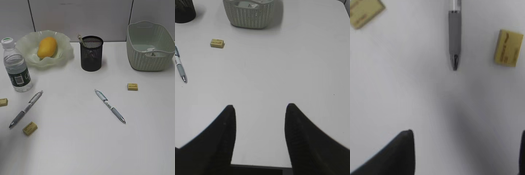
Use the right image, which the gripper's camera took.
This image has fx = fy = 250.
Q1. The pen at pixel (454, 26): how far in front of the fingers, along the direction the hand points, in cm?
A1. 13.7cm

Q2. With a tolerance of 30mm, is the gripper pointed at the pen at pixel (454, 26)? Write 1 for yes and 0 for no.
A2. 0

